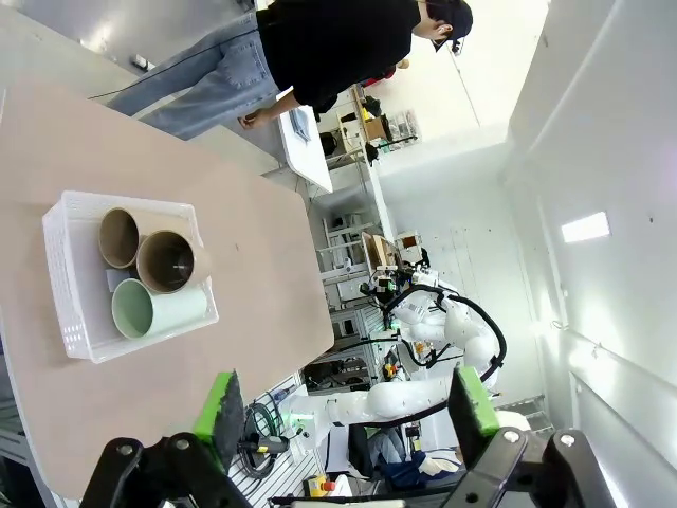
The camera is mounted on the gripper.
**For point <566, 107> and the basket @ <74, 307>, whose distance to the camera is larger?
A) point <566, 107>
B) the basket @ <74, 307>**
A

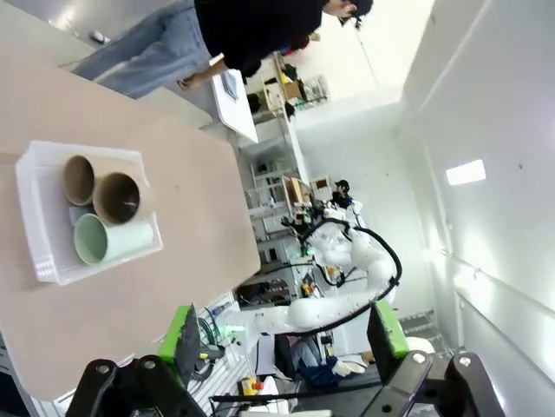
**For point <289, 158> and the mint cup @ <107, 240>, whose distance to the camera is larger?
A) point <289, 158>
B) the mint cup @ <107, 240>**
A

